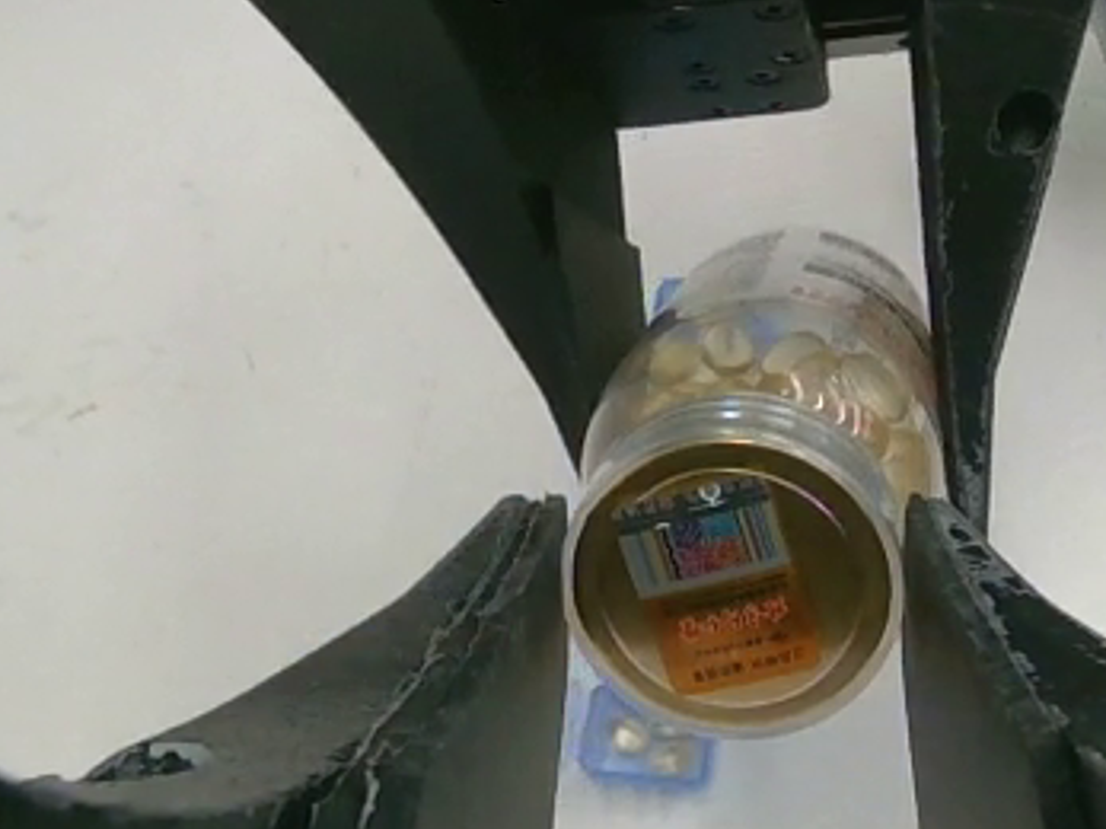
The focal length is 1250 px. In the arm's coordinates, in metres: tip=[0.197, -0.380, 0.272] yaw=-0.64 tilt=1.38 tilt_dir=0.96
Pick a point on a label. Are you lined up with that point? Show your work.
Label: pixel (750, 632)
Going straight down, the gripper lands at: (741, 533)
Gap right in the picture: about 0.000 m
Gap up in the picture: about -0.012 m
Picture right, in the arm's axes = (cos(yaw), sin(yaw)) = (cos(-0.64), sin(-0.64)) = (0.802, -0.597)
Picture up, in the arm's axes = (-sin(yaw), cos(yaw)) = (0.597, 0.802)
Move = gap right * picture right + gap up * picture up = 0.000 * (0.802, -0.597) + (-0.012) * (0.597, 0.802) = (-0.007, -0.010) m
Goal = tip + move = (0.197, -0.380) + (-0.007, -0.010) = (0.190, -0.390) m
Length of the move = sqrt((-0.007)^2 + (-0.010)^2) = 0.012 m
Lined up (within 0.02 m)? 0.012 < 0.02, so yes
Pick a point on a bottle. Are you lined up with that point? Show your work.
Bottle: pixel (763, 432)
Going straight down, the gripper lands at: (741, 533)
Gap right in the picture: about 0.005 m
Gap up in the picture: about 0.007 m
Picture right, in the arm's axes = (cos(yaw), sin(yaw)) = (cos(-0.64), sin(-0.64)) = (0.802, -0.597)
Picture up, in the arm's axes = (-sin(yaw), cos(yaw)) = (0.597, 0.802)
Move = gap right * picture right + gap up * picture up = 0.005 * (0.802, -0.597) + 0.007 * (0.597, 0.802) = (0.008, 0.003) m
Goal = tip + move = (0.197, -0.380) + (0.008, 0.003) = (0.205, -0.377) m
Length of the move = sqrt(0.008^2 + 0.003^2) = 0.009 m
Lined up (within 0.02 m)? 0.009 < 0.02, so yes
